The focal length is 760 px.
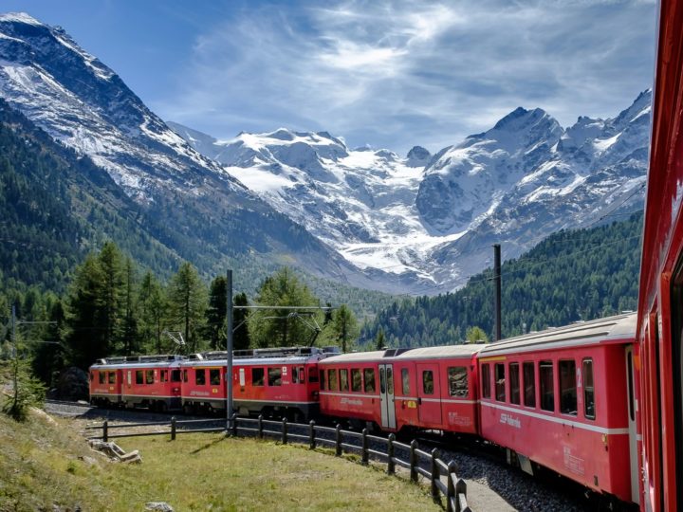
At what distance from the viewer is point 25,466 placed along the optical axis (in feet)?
43.6

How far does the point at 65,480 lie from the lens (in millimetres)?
13977

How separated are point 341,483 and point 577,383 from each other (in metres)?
9.32

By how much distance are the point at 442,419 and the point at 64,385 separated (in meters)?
52.0

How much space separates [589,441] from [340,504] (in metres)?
7.13

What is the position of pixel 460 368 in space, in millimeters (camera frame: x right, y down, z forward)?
(3657, 3453, 23359)

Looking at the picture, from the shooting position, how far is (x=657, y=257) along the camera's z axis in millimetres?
4066

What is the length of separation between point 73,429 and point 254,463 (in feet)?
28.8

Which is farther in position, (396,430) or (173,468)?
(396,430)

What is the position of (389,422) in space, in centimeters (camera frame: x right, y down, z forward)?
(178, 619, 2827)

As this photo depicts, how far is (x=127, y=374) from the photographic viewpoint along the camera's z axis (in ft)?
171

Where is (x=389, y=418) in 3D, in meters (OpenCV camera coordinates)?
(1.78, 6.04, 28.22)

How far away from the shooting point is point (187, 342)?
2936 inches

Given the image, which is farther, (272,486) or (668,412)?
(272,486)

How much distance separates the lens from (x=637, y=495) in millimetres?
10266

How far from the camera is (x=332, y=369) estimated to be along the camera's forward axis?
33594 millimetres

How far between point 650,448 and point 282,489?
50.2ft

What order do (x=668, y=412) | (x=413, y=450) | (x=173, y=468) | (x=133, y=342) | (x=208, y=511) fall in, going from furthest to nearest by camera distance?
(x=133, y=342), (x=173, y=468), (x=413, y=450), (x=208, y=511), (x=668, y=412)

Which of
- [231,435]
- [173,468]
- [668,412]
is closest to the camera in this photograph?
[668,412]

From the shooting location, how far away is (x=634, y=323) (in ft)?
34.2

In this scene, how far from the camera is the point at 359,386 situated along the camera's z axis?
30719mm

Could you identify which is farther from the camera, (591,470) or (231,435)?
(231,435)

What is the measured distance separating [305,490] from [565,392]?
27.6 feet
